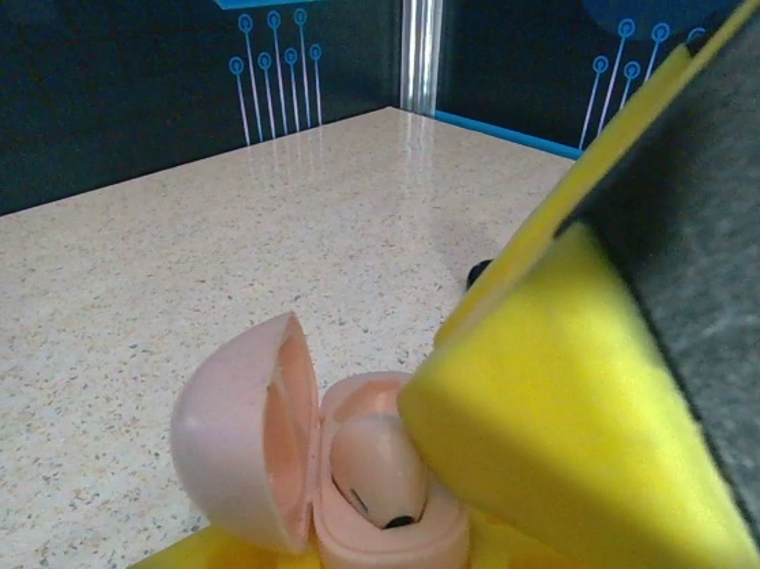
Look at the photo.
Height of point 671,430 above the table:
7.3 inches
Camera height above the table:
8.4 inches
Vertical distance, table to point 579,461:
7.1 inches
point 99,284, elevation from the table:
0.0 inches
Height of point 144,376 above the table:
0.0 inches
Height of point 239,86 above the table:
2.5 inches
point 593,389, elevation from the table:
7.3 inches
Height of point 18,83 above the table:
3.9 inches
